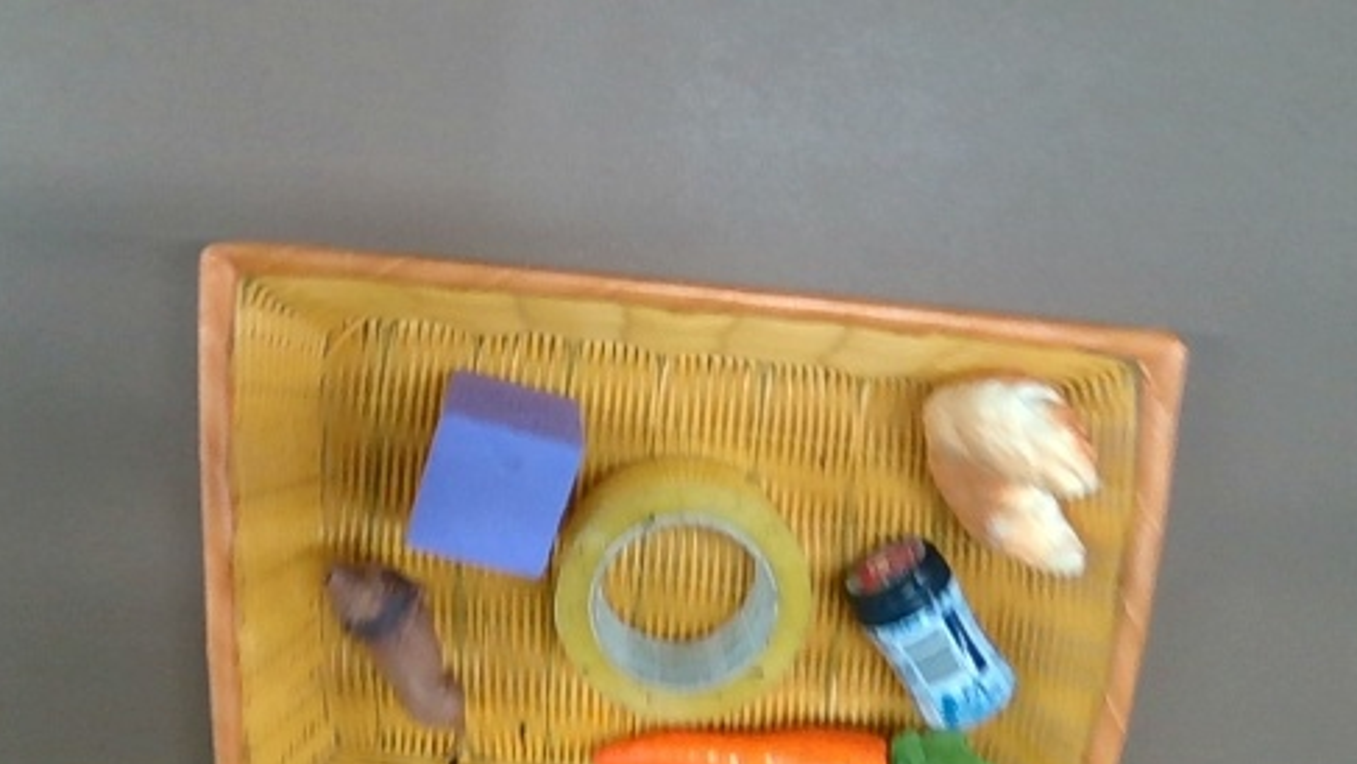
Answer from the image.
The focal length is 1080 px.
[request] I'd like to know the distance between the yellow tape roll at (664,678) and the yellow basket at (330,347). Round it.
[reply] 8 in
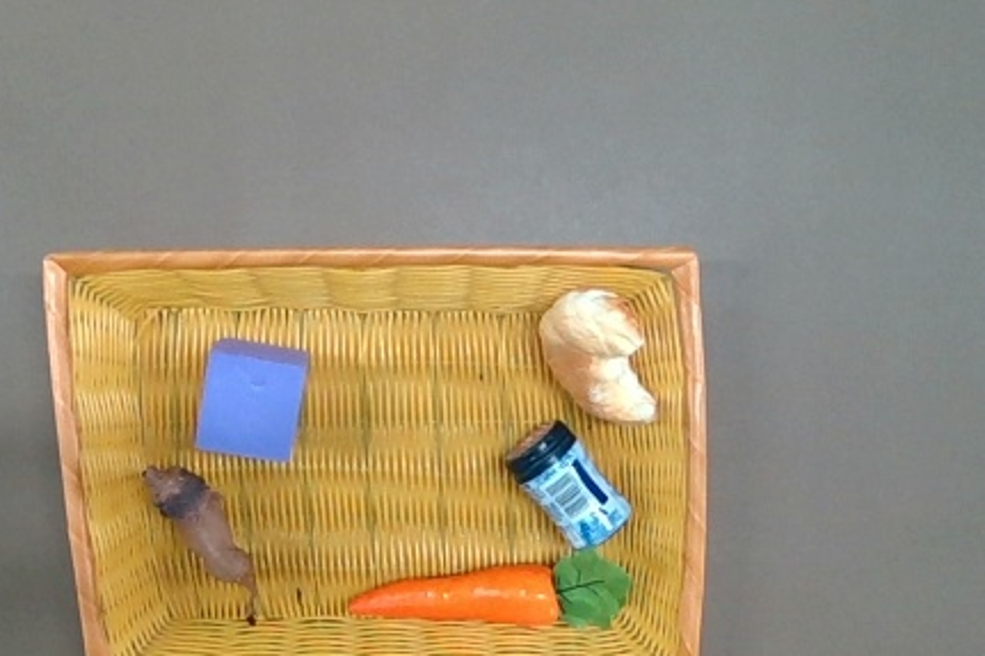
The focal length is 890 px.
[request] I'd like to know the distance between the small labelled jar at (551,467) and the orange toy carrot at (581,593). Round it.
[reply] 3 in
